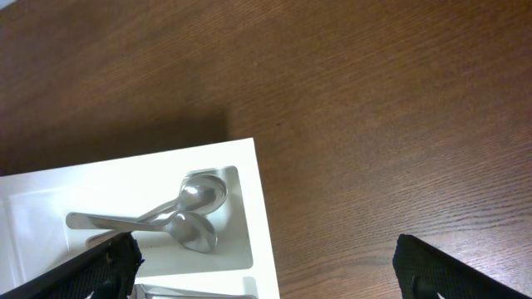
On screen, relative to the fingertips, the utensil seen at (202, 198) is higher.
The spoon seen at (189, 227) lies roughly 20.2 cm from the fingertips.
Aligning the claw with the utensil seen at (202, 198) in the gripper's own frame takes 6.3 cm left and 8.7 cm down.
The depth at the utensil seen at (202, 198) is 27.2 cm.
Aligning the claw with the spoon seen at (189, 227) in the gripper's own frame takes 7.7 cm left and 11.8 cm down.
